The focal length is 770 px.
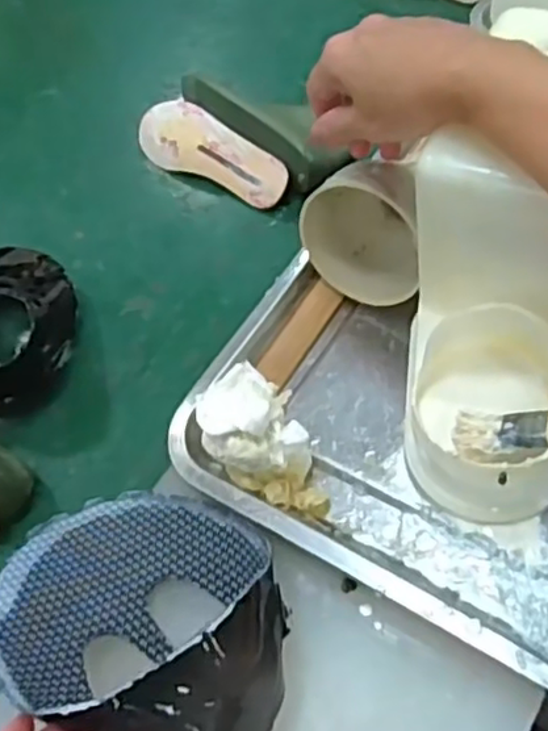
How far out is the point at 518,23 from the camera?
0.422 metres

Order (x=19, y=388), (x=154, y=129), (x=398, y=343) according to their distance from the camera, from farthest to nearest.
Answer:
1. (x=154, y=129)
2. (x=19, y=388)
3. (x=398, y=343)

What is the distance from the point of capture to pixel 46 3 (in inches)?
35.59

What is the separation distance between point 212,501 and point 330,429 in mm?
84

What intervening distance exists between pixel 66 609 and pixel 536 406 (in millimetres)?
278

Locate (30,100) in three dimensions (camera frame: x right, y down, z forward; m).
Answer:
(-0.255, -0.279, 0.801)

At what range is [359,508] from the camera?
0.451m

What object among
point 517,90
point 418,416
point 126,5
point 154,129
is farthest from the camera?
point 126,5

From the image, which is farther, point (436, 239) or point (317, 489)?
point (317, 489)

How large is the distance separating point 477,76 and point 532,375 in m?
0.174

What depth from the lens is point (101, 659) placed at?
1.355 feet

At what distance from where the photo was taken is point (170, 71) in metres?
0.802

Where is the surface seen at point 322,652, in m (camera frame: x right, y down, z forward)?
(0.026, 0.150, 0.416)

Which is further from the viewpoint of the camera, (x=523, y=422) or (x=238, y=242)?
(x=238, y=242)

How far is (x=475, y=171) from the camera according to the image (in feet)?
1.203

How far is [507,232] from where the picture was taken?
1.262 ft

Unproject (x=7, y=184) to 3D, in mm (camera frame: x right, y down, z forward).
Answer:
(-252, -172, 728)

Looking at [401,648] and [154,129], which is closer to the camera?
[401,648]

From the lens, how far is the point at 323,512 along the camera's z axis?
1.486 ft

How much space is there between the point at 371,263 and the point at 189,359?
0.159 meters

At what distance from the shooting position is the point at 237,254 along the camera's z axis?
63.5 centimetres

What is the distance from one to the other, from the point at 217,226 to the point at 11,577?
0.329m

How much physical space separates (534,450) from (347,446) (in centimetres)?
12.3
